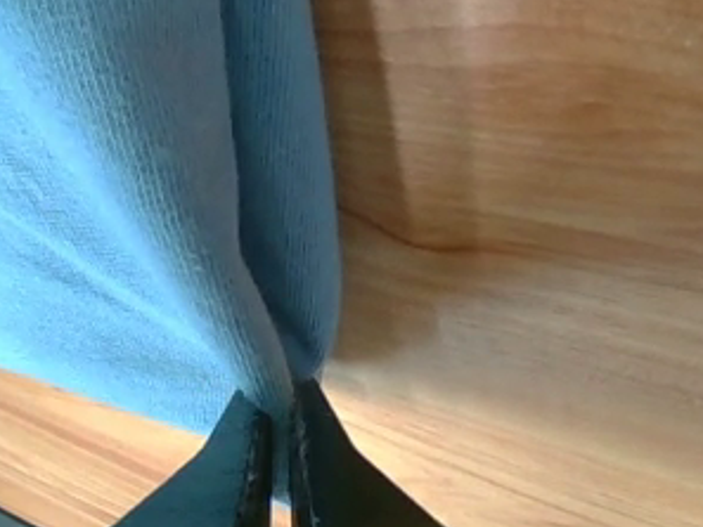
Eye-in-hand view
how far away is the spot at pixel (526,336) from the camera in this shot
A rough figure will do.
~12 cm.

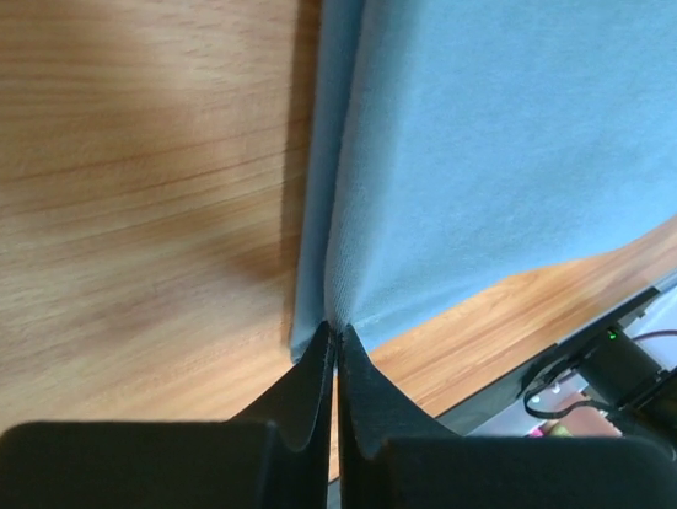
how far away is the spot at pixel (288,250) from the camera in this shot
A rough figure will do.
~13 cm.

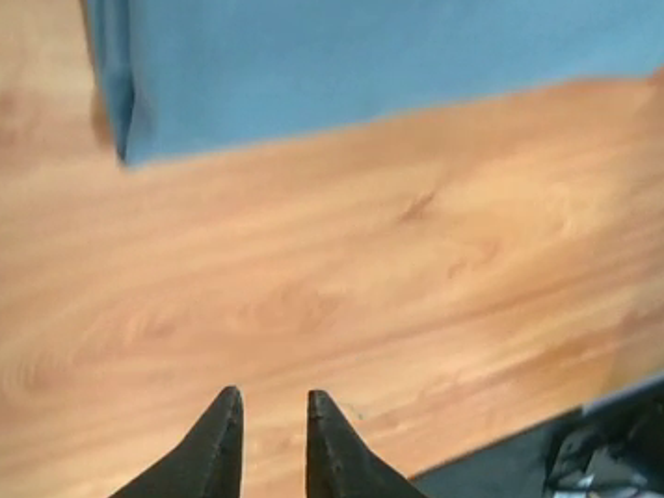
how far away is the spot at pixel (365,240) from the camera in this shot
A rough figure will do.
~35 cm.

